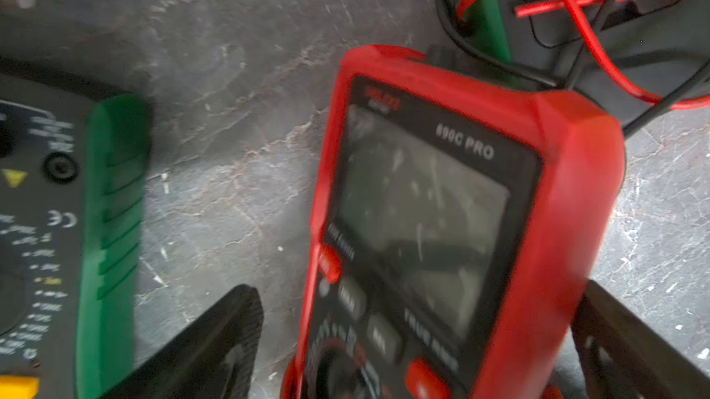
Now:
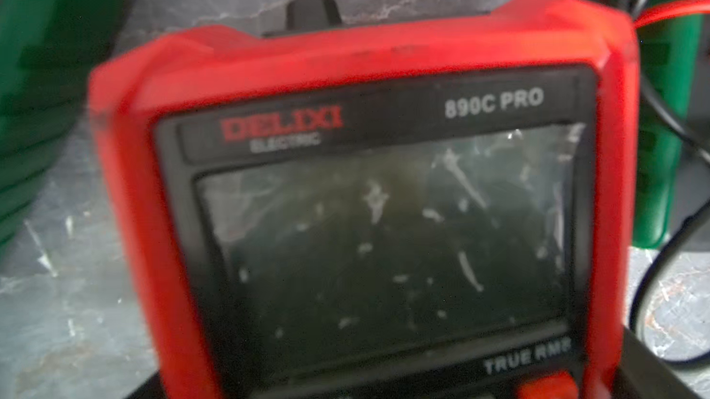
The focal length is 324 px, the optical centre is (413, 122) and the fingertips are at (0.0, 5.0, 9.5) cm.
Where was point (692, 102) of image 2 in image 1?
[512, 47]
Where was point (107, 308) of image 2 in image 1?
[202, 300]
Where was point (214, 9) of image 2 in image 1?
[199, 93]
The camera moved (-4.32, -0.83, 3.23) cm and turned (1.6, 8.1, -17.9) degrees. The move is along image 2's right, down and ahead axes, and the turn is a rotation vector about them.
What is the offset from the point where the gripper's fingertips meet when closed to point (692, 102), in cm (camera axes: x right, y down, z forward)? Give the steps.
Same point in image 1: (512, 47)
Lens distortion: small
Corrected for the turn = (512, 47) rotated by (-1.6, -8.1, 17.9) degrees = (480, 85)
Parallax in x = 480 - 692 = -212 px
Pixels from centre = 480 - 413 = 67 px
Depth = (focal length * move right - pixels from centre * move ahead) / parallax = (324 * (-4.32) - 67 * 3.23) / (-212) = (-1399.68 - 216.41) / (-212) = -1616.09 / (-212) = 7.6 cm
Right of the camera = (x - centre x) * depth / focal length = (692 - 413) * 7.6 / 324 = 6.5 cm
Down from the camera = (y - centre y) * depth / focal length = (102 - 122) * 7.6 / 324 = -0.5 cm
Offset = (right, down, depth) - fingertips = (6.5, -0.5, 7.6) - (0.0, 5.0, 9.5) = (6.5, -5.5, -1.9) cm
Between the fingers? no
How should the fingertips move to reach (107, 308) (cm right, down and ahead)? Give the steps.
Same point in image 1: (202, 300)
Lens distortion: small
Corrected for the turn = (202, 300) rotated by (-1.6, -8.1, 17.9) degrees = (71, 243)
Parallax in y = 243 - 308 = -65 px
Pixels from centre = 243 - 122 = 121 px
Depth = (focal length * move down - pixels from centre * move ahead) / parallax = (324 * (-0.83) - 121 * 3.23) / (-65) = (-268.92 - 390.83) / (-65) = -659.75 / (-65) = 10.2 cm
Right of the camera: about -9.7 cm
Down from the camera: about 5.5 cm
Offset = (right, down, depth) - fingertips = (-9.7, 5.5, 10.2) - (0.0, 5.0, 9.5) = (-9.7, 0.5, 0.7) cm
Between the fingers? no
